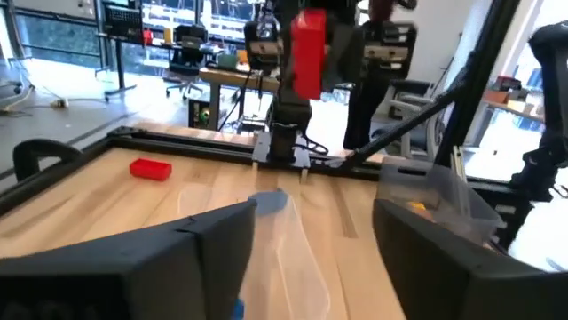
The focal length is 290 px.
Distance from the claw tips to the red block seen at 306,49 is estimated at 18 centimeters.
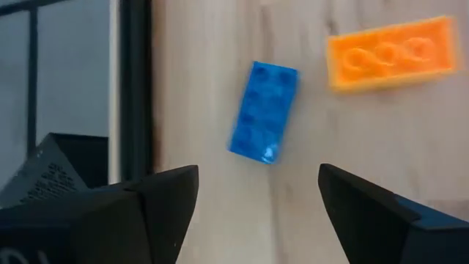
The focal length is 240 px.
Distance from the claw tips to the orange block seen at 390,53 is estimated at 10 centimeters.
